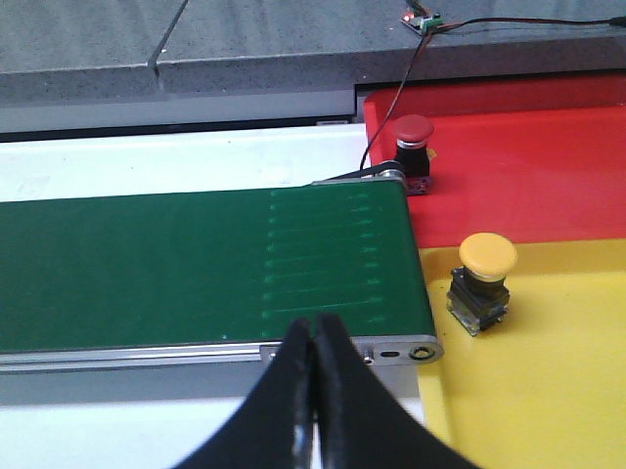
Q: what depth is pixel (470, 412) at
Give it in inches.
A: approx. 12.9in
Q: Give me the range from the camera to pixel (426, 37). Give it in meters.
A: approx. 0.521m
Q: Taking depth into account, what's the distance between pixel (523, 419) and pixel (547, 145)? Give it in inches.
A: approx. 12.6in
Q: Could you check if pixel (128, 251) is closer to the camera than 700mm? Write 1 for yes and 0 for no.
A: 1
